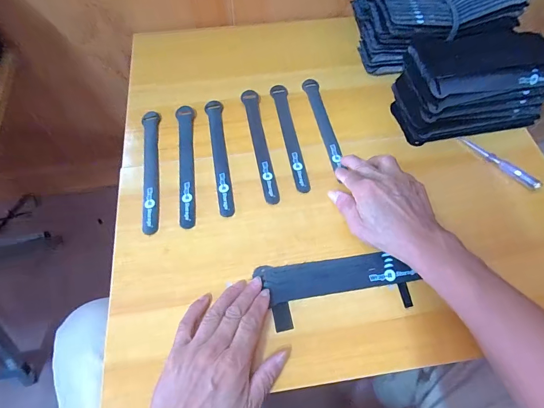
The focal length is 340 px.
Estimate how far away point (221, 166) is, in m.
0.471
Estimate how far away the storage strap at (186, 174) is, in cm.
46.5
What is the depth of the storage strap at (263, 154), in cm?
47.9
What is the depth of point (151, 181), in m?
0.458
